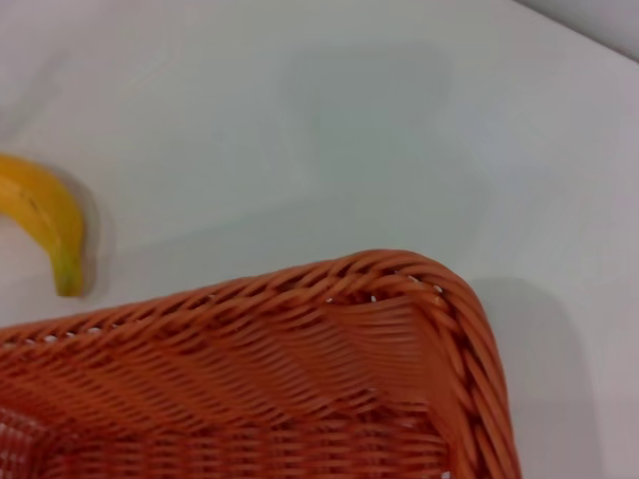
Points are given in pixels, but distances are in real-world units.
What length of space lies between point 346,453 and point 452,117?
187 millimetres

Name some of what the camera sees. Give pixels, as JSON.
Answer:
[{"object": "darker grey wedge", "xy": [606, 18]}]

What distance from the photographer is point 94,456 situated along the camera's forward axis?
32.7 cm

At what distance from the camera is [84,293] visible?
0.37 m

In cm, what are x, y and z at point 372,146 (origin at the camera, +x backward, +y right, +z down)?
(-36.1, 3.0, -5.2)

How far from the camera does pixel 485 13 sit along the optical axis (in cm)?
37.5

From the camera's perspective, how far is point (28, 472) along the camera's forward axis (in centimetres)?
32.7

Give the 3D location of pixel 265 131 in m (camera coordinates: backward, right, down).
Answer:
(-0.381, -0.032, -0.064)

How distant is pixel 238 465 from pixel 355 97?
0.693 feet

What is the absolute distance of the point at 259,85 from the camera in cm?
39.4

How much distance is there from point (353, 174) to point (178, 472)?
0.586 feet

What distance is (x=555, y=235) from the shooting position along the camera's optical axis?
0.32 m

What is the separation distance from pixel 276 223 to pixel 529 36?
17.7 cm

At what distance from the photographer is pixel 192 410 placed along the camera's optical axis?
30.4 centimetres

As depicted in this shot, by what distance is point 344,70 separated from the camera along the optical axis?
383mm
